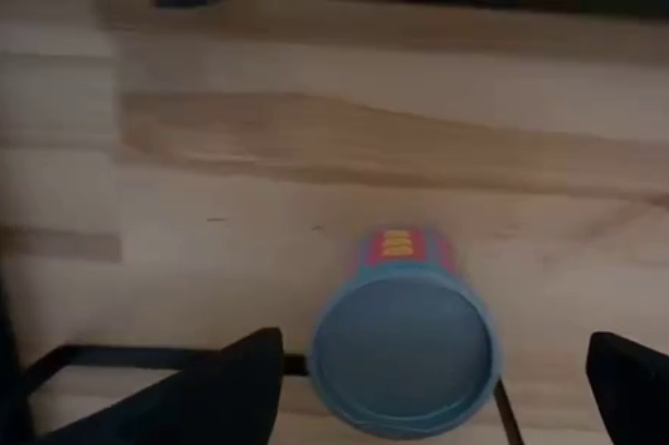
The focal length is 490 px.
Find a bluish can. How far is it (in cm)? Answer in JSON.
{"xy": [404, 354], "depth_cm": 15.5}
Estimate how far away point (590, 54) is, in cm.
17.7
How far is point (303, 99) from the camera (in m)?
0.183
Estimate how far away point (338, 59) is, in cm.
17.9
